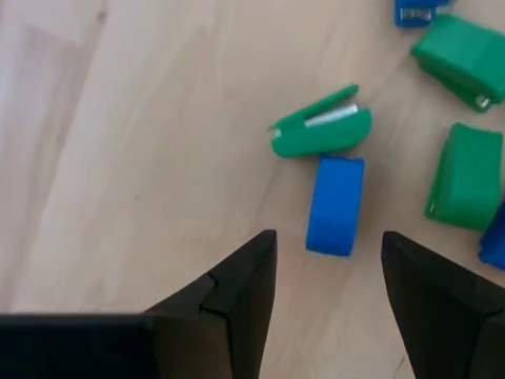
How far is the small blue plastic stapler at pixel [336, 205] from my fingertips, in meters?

0.021 meters

